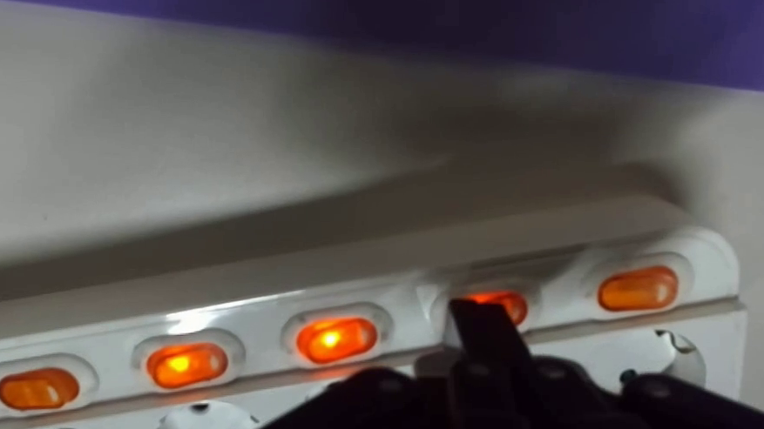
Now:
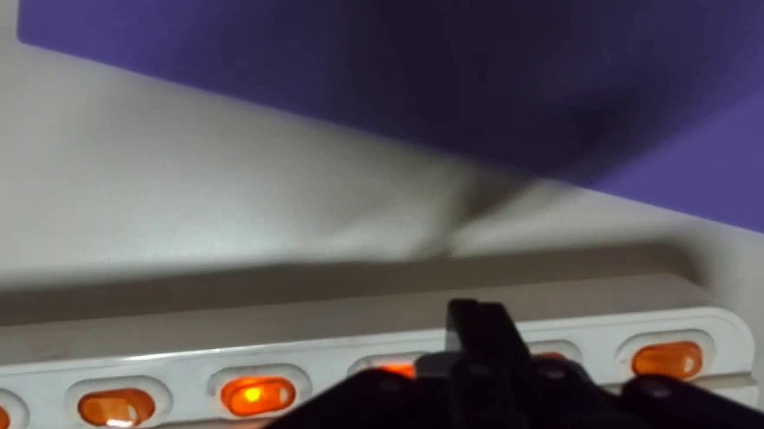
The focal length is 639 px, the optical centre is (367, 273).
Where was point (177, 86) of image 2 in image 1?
[78, 13]
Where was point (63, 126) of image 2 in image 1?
out of view
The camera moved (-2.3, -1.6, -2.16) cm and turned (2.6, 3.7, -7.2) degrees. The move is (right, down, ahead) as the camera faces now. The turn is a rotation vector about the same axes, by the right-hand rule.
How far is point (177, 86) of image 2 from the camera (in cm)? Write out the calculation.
In image 1: (78, 13)
Lens distortion: small
Corrected for the turn = (78, 13) rotated by (-2.6, -3.7, 7.2) degrees = (67, 2)
Parallax in x = 67 - 177 = -110 px
Pixels from centre = 67 - 367 = -300 px
Depth = (focal length · move right - pixels from centre · move ahead) / parallax = (639 · (-2.3) - (-300) · (-2.16)) / (-110) = (-1469.7 - 648) / (-110) = -2117.7 / (-110) = 19.3 cm
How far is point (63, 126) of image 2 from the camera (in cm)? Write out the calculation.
In image 1: out of view, so can't triangulate
Depth ≈ 19.4 cm
